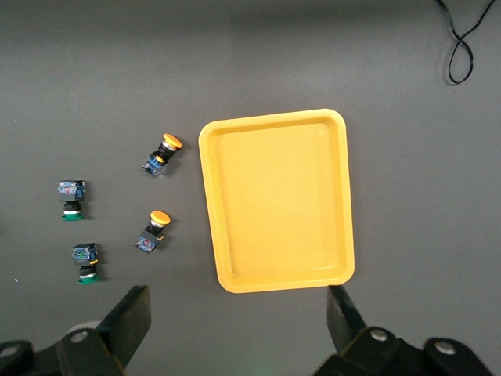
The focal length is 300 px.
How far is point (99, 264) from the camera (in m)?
0.641
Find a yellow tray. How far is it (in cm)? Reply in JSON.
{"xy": [275, 200], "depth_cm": 59.3}
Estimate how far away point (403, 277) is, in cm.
60.7
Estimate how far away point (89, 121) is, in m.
0.592
